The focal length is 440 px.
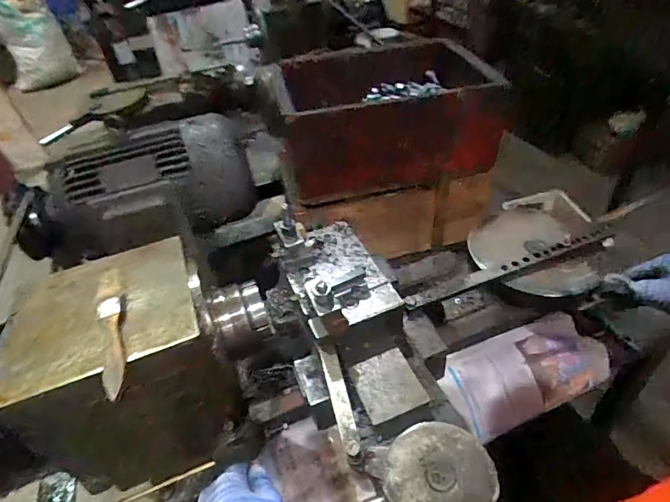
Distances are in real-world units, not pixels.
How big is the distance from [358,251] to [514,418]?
1.054ft

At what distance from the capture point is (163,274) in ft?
1.494

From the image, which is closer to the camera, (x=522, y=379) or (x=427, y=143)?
(x=522, y=379)

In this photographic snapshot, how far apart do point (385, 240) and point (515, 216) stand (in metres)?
0.247

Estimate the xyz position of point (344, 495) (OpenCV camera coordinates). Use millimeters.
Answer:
(12, 317, 572)

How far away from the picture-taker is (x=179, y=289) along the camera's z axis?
43.6cm

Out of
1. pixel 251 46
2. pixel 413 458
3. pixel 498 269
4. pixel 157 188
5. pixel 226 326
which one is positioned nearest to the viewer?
pixel 413 458

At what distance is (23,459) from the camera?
0.415m

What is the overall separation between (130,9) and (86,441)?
2.535 metres

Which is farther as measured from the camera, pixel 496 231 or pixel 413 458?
pixel 496 231

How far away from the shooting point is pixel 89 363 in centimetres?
38.0

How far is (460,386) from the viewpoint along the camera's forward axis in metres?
0.623

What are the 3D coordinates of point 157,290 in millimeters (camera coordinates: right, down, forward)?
(-175, 39, 435)

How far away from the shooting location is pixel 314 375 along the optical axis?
1.736ft

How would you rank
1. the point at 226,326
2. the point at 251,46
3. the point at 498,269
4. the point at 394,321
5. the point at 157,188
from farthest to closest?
the point at 251,46, the point at 157,188, the point at 498,269, the point at 394,321, the point at 226,326

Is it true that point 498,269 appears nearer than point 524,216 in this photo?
Yes

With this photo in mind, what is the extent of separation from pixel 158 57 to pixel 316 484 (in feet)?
8.612

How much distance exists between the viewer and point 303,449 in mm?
583

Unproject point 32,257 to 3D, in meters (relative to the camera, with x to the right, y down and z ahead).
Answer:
(-0.496, 0.011, 0.723)

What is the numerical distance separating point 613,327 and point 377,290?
411 millimetres

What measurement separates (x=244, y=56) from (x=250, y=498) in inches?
56.47

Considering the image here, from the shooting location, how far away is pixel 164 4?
7.397ft

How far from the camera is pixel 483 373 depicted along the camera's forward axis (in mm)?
632
